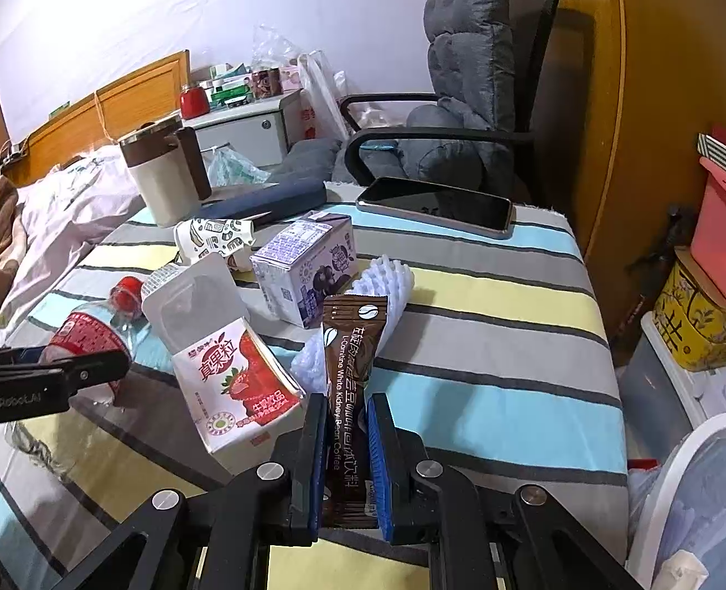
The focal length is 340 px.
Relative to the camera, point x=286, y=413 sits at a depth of 139 mm.
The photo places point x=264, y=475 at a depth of 69 mm.
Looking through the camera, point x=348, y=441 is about 99 mm away.
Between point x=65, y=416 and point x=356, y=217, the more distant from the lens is point x=356, y=217.
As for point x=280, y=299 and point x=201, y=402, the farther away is point x=280, y=299.
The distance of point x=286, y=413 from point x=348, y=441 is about 49 mm.
